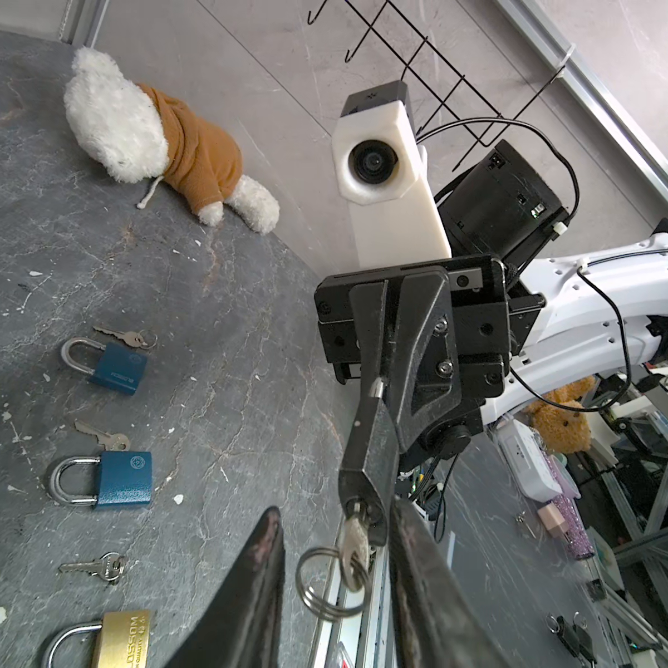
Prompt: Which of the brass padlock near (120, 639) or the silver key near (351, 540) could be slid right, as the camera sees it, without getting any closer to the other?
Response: the silver key

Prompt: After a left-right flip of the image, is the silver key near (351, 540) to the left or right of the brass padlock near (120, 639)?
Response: left

